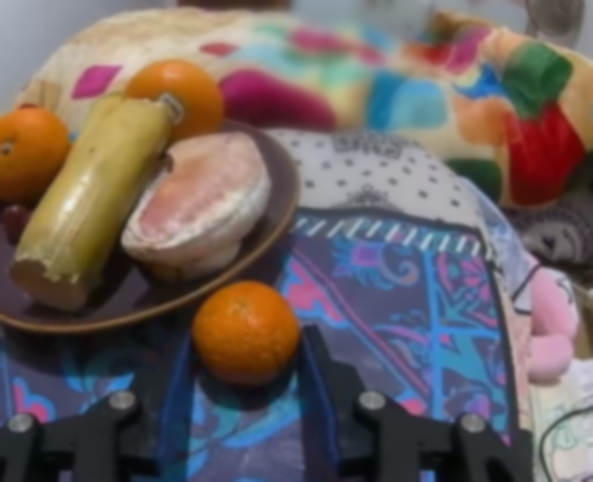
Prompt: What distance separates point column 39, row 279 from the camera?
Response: Roughly 3.8 in from the viewpoint.

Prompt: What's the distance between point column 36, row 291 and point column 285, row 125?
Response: They're about 13.3 in apart.

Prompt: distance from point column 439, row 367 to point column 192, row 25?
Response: 33.8 in

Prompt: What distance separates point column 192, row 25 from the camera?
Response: That's 27.1 in.

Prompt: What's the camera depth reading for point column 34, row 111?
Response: Maybe 6.0 in.

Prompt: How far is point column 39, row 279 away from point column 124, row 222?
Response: That's roughly 1.7 in.

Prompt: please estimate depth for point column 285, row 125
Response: 15.3 in, roughly.

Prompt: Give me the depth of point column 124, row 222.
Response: The camera is 5.1 in from point column 124, row 222.

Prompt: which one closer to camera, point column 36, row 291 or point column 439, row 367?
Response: Looks like point column 36, row 291.

